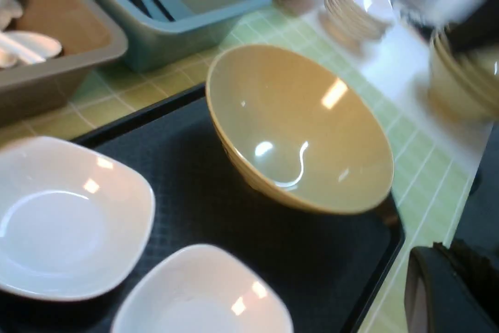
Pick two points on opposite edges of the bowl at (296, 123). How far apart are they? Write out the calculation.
Actual size ≈ 21.5 cm
Opposite edges: (216, 57), (376, 205)
Apparent size = √((376 − 216)² + (205 − 57)²) = 218 px
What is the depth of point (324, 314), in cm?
40.0
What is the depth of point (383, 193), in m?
0.428
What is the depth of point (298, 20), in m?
0.756
